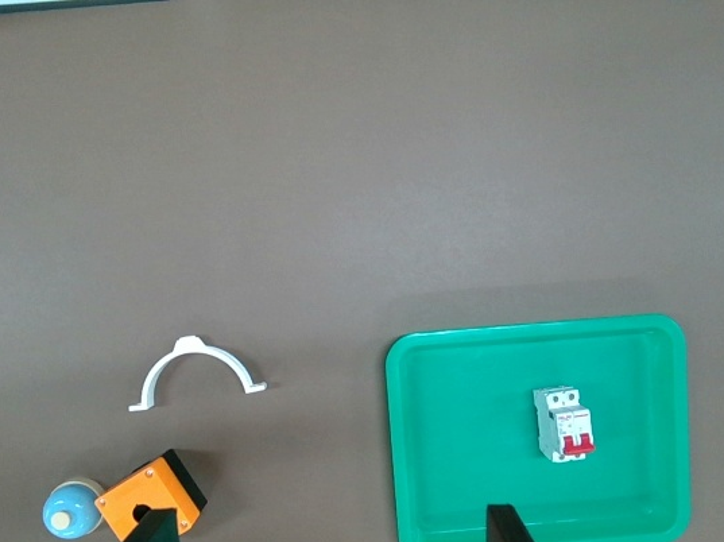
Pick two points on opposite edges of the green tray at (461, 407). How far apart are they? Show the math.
Real size ~ 33.2 cm
Opposite edges: (393, 451), (687, 428)
Size in the image = sqrt((687 - 393)**2 + (451 - 428)**2) = 295 px
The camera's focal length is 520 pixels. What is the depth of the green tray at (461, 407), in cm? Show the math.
Depth = focal length * real size / size in the image = 520 * 33.2 / 295 = 58.5 cm
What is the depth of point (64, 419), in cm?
58.8
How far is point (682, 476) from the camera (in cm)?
58.7
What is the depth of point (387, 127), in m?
0.570
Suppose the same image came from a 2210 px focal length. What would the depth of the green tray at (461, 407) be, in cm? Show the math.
Depth = focal length * real size / size in the image = 2210 * 33.2 / 295 = 248.7 cm
